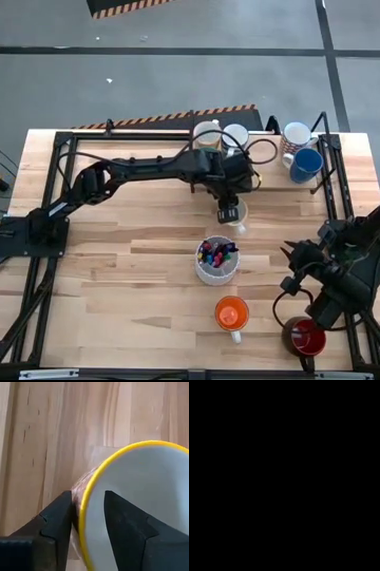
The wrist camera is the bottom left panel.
To aim at the yellow-rimmed mug at (161, 506), where should the TCP go, across and up or down (inches)? Answer: Right 1.7 inches and down 0.3 inches.
How far does the yellow-rimmed mug at (161, 506) lie from the point of view of this shot (inches)? Answer: 4.6 inches.
